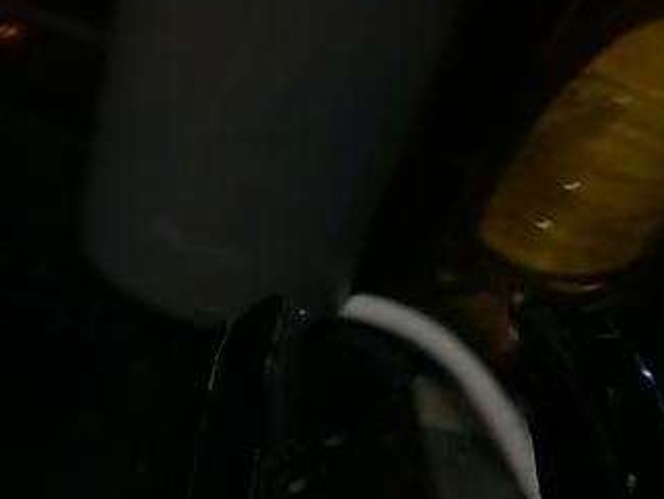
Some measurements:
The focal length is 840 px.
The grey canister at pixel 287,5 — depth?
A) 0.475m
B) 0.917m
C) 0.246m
C) 0.246m
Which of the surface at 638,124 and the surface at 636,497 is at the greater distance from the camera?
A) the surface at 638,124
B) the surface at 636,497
A) the surface at 638,124
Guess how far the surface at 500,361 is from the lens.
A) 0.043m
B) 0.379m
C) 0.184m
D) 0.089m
B) 0.379m
